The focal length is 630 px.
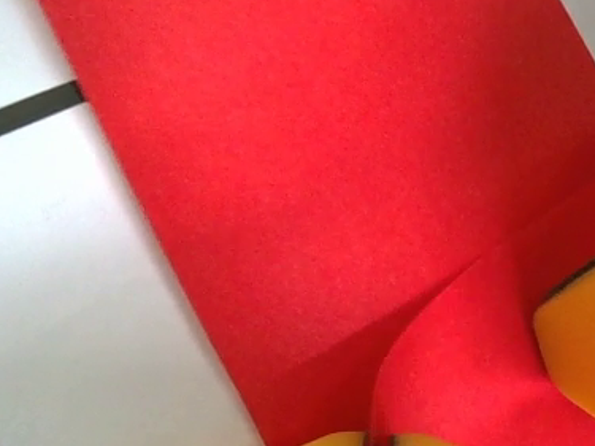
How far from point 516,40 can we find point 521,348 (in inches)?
2.40

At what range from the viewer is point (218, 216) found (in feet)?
0.33

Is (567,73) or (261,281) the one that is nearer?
(261,281)

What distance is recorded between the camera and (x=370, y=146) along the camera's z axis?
110mm

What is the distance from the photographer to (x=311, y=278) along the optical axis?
10.3cm

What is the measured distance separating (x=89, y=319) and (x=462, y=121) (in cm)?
7.2

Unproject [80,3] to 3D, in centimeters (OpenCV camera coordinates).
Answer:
(-3.4, -3.5, 10.5)

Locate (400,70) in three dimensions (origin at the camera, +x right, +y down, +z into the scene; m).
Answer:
(0.019, -0.028, 0.115)

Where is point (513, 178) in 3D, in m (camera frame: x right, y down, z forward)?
(0.041, -0.008, 0.114)

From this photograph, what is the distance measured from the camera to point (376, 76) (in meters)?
0.11

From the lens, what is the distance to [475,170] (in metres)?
0.11

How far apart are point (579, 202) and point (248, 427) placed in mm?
73

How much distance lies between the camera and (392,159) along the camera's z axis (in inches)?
4.35

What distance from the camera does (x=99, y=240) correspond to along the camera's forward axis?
98 mm

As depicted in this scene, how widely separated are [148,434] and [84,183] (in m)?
0.04

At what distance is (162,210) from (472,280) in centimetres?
5.2

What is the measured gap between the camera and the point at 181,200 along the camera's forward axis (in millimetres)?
101

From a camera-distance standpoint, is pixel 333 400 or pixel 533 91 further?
pixel 533 91

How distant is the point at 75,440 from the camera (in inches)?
3.59

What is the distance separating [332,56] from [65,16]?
44 millimetres

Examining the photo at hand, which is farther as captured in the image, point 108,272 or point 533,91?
point 533,91
